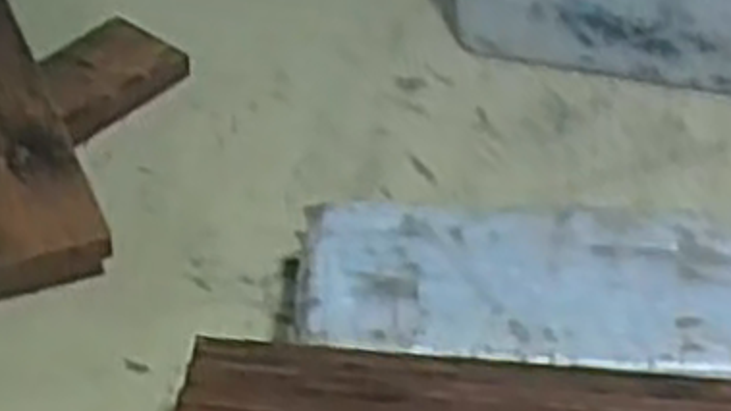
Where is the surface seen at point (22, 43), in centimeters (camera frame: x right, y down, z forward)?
(-19.2, -9.1, 83.8)

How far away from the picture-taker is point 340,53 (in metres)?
0.895

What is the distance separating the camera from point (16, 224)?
71.6cm

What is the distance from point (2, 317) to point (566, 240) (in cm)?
26.7

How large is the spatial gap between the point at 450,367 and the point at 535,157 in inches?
9.13

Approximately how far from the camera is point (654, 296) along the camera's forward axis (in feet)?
2.181

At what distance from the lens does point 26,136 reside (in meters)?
0.768

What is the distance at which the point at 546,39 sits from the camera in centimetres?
88.2

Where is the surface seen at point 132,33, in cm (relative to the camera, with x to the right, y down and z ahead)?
(-13.7, -10.1, 88.6)

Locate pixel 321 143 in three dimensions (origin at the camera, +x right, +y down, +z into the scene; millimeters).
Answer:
(-25, -34, 837)

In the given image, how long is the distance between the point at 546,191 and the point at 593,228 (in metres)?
0.124

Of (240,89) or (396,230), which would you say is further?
(240,89)

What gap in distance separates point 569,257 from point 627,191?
0.141m

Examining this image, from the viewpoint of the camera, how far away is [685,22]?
85.3 centimetres

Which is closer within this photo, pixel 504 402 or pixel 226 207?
pixel 504 402

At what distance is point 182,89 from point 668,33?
27.0 cm

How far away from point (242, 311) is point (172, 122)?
0.151m

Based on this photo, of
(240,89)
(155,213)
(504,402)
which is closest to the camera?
(504,402)

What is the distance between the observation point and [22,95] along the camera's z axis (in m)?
0.798

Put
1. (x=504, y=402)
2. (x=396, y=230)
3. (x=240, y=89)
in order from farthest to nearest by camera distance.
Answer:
(x=240, y=89) → (x=396, y=230) → (x=504, y=402)

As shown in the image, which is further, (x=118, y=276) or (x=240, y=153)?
(x=240, y=153)

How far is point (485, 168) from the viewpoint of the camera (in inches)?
32.55

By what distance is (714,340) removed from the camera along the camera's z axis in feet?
2.128
